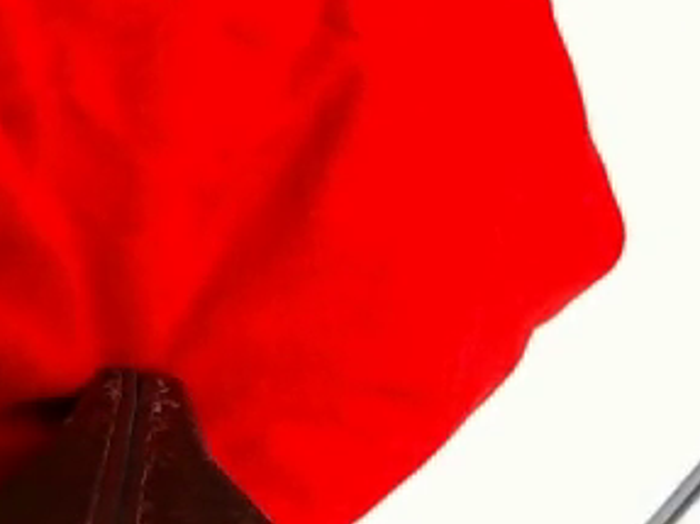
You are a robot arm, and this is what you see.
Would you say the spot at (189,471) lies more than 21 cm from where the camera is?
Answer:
No.
